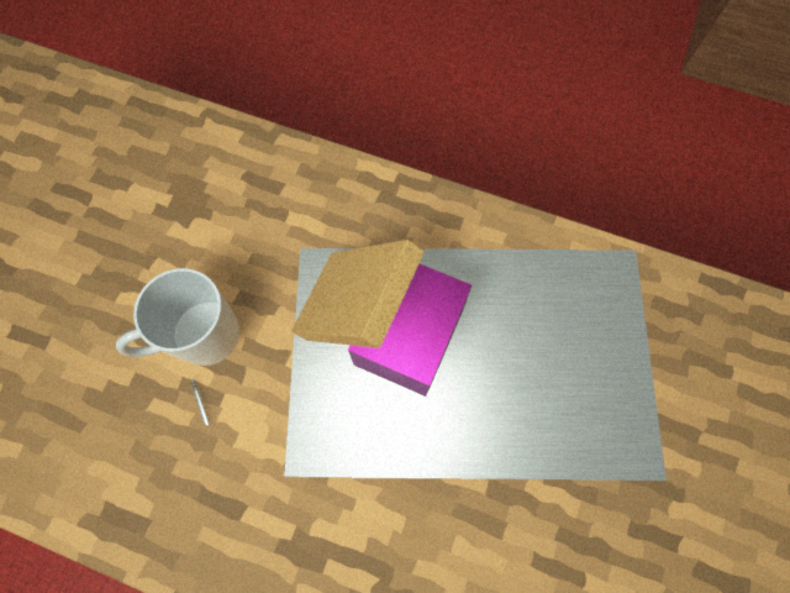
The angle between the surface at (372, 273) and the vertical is 38 deg.
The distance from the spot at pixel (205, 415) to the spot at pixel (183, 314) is 5 inches.
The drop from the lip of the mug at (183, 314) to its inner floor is 3 inches.
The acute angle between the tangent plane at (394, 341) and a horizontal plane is 0 deg.
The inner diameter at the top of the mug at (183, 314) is 3 inches.
